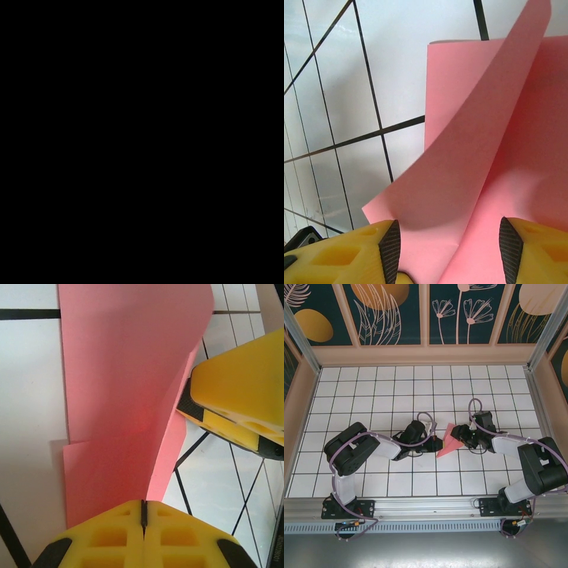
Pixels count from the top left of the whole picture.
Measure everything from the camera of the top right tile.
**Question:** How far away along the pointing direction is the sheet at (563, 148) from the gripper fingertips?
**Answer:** 7 mm

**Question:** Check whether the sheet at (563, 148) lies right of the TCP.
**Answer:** Yes

